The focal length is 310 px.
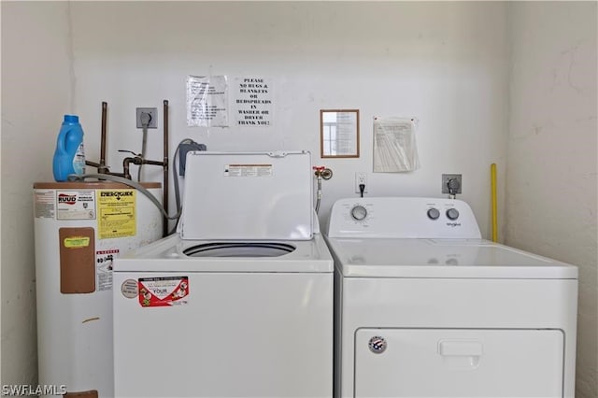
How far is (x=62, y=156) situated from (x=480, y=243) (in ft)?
5.34

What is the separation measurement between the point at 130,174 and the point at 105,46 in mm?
642

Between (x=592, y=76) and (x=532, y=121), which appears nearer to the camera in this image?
(x=592, y=76)

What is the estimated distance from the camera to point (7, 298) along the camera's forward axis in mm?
1103

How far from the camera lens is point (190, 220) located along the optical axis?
132 centimetres

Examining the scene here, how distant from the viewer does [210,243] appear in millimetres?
1239

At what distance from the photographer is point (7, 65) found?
1.11 meters

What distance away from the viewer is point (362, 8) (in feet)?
5.15

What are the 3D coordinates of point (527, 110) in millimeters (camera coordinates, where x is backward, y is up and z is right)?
(-1418, 402, 1041)

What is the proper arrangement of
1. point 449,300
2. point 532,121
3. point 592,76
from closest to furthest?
point 449,300
point 592,76
point 532,121

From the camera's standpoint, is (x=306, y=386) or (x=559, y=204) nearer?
(x=306, y=386)

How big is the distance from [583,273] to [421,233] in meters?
0.54

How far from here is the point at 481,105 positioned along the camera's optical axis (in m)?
1.60

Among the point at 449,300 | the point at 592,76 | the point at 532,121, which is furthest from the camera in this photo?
the point at 532,121

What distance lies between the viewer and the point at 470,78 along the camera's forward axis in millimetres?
1594

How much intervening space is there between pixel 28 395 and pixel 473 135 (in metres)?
2.26

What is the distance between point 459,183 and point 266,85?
1.10 metres

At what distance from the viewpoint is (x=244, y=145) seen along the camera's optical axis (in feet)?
5.21

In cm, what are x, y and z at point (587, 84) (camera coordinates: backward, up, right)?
(-109, 40, 101)

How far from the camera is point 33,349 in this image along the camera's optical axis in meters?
1.23

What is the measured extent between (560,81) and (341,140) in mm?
897

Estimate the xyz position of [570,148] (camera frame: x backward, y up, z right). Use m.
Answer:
(-1.16, 0.19, 1.01)

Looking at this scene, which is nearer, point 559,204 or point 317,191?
point 559,204
